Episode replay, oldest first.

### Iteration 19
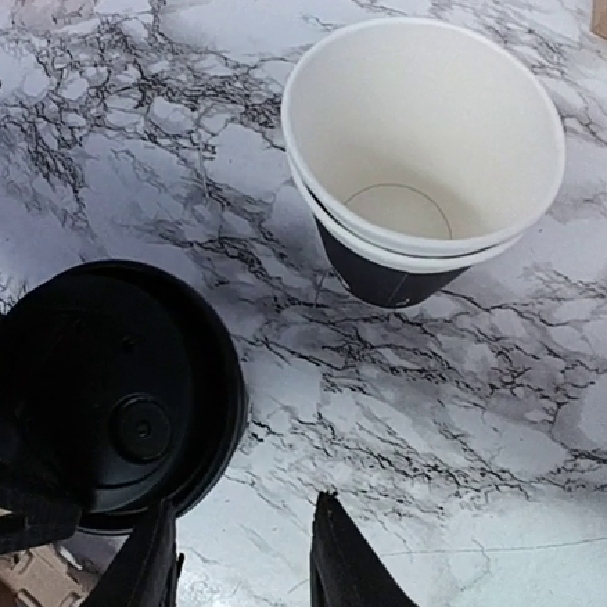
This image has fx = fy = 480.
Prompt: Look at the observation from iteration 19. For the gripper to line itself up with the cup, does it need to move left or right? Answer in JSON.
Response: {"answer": "right"}


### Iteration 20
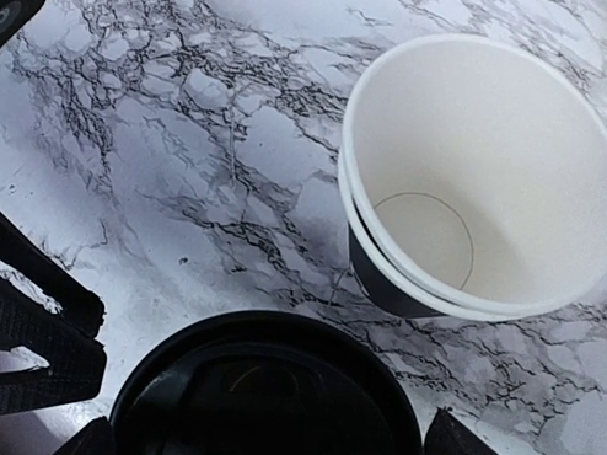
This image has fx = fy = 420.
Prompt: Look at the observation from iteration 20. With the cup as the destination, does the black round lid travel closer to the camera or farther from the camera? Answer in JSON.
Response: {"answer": "farther"}

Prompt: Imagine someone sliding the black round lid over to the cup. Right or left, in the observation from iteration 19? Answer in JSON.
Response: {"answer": "right"}

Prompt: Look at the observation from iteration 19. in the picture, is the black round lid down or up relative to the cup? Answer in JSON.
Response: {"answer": "down"}

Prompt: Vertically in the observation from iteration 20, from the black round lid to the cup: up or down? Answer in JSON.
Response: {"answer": "up"}

